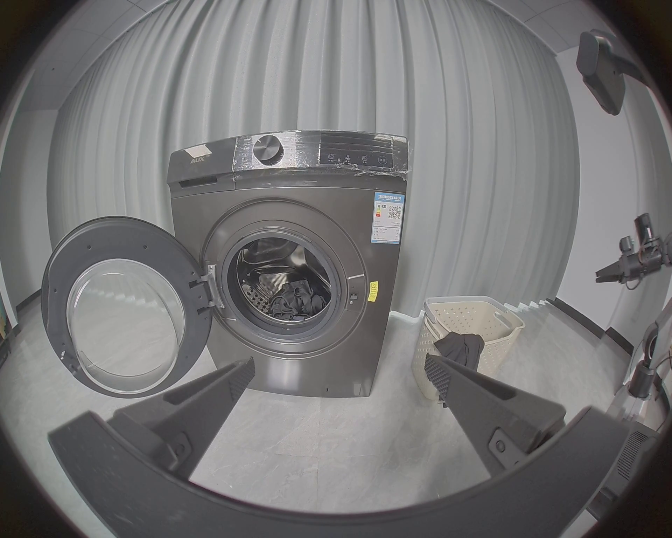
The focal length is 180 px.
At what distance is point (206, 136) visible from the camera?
2.312 ft

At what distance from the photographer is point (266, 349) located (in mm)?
524

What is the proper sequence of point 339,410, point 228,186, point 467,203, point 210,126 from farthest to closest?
point 467,203, point 210,126, point 339,410, point 228,186

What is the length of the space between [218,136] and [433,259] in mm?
1416

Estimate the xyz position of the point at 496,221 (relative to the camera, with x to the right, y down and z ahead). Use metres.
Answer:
(1.066, -0.313, 0.944)

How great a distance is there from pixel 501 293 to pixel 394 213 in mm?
1416

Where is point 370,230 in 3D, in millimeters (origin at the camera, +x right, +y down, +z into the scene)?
(74, -84, 392)

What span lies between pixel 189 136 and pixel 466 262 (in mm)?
1861

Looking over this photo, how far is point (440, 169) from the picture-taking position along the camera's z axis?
81.1 centimetres

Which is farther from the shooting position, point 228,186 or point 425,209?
point 425,209

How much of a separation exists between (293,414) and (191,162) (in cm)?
84.1

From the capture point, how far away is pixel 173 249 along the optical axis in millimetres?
330

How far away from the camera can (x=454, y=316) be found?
0.717 metres

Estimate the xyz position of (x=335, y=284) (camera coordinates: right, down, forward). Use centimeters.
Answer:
(-0.3, 3.8, 44.3)

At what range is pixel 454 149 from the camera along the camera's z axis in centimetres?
77.8

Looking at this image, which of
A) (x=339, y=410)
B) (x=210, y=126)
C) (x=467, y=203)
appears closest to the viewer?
(x=339, y=410)

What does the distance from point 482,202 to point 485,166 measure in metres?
0.227

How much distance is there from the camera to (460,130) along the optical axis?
730 millimetres

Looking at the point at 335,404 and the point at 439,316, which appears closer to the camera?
the point at 335,404

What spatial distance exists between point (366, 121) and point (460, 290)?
117.7 centimetres

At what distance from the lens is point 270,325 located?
54.6 cm

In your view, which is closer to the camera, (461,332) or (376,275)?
(376,275)

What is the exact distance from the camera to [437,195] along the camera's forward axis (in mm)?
868
